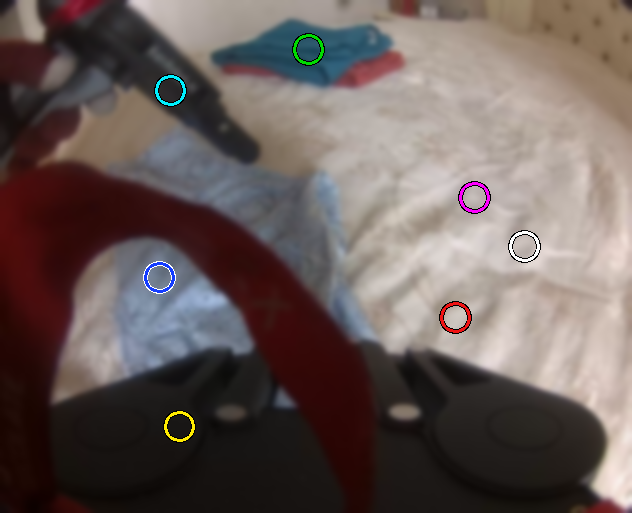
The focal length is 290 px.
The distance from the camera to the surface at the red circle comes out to 18.7 centimeters.
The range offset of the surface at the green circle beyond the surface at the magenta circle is 14.7 centimeters.
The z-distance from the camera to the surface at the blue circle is 21.7 centimeters.
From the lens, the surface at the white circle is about 21.0 centimeters away.
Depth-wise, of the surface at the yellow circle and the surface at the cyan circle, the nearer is the surface at the yellow circle.
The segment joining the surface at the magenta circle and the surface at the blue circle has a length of 28.7 centimeters.
